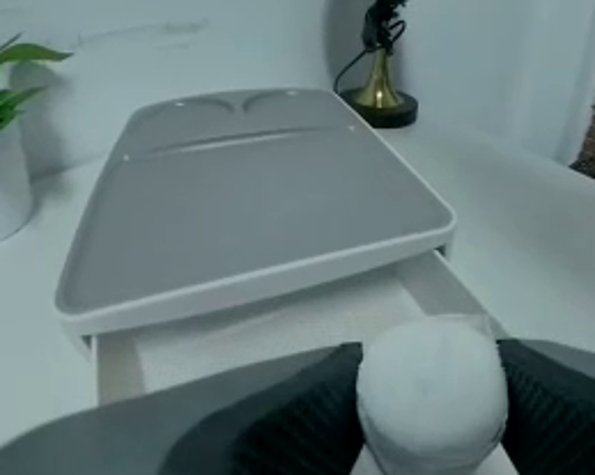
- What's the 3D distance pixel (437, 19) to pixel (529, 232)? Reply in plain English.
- About 54.5 cm.
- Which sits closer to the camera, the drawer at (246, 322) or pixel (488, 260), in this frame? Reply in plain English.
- Going with the drawer at (246, 322).
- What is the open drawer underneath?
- The open drawer is under a flat unit with a grey top and a white rim.
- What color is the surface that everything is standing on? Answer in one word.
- White
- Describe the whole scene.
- A low unit with a grey top and a white rim sits on a pale surface, with its drawer pulled open towards the camera. A leafy plant in a white pot is on the left, and an object with a brass-colored stem and a black base stands behind on the right. Dark gripper fingers and a rounded white object fill the bottom of the view.
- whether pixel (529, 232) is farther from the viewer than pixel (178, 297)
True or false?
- true
